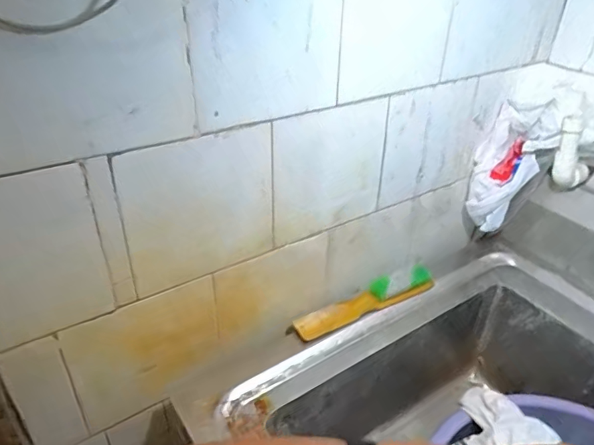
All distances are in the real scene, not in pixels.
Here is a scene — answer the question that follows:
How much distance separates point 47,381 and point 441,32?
533 millimetres

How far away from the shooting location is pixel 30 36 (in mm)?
311

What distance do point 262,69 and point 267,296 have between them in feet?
0.850

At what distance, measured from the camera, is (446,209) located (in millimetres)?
679

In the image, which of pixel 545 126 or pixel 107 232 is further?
pixel 545 126

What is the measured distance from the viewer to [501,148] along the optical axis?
0.646 metres

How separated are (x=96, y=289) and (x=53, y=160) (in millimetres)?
127

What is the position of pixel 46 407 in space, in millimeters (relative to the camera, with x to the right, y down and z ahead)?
(-237, 175, 454)

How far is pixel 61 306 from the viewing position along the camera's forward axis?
41.5 centimetres

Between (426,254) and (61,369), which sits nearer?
(61,369)

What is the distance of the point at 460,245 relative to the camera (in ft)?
2.376

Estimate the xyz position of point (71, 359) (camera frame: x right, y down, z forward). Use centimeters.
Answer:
(-20.9, 12.7, 44.3)

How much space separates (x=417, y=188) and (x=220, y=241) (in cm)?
28.9

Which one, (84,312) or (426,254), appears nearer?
(84,312)

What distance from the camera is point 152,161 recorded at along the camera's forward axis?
0.405m

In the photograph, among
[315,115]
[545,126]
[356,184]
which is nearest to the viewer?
[315,115]

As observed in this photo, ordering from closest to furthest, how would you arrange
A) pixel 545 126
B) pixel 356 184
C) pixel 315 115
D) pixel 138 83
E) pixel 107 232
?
pixel 138 83
pixel 107 232
pixel 315 115
pixel 356 184
pixel 545 126

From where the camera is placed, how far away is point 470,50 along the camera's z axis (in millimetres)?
555

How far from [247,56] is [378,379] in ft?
1.389

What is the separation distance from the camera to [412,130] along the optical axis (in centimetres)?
56.5

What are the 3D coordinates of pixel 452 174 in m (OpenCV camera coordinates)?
(0.218, -0.068, 0.654)

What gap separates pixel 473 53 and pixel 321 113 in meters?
0.224

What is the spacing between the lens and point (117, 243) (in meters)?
0.418
